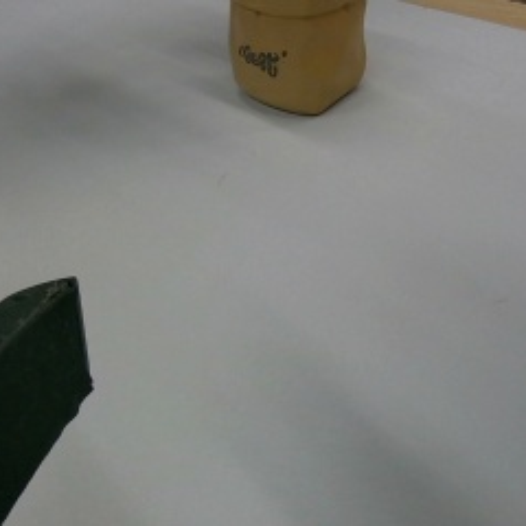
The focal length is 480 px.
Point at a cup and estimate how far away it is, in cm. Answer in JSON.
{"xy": [299, 55], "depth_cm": 25.8}
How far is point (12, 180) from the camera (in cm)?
27.5
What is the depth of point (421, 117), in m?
0.273
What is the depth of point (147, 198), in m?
0.249
